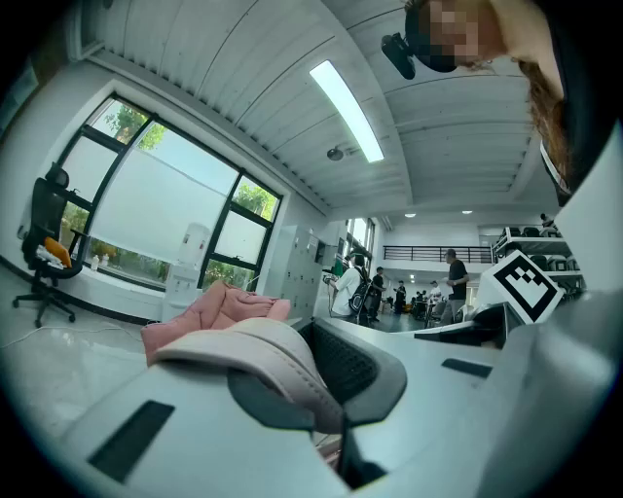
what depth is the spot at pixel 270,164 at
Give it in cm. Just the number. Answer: 239.2
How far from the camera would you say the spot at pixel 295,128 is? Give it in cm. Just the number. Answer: 181.9
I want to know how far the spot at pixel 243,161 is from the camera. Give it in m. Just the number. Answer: 2.228
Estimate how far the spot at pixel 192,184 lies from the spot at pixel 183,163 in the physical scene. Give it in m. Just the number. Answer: 0.368
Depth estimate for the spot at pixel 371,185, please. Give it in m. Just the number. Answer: 2.659
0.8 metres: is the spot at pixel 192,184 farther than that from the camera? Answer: yes
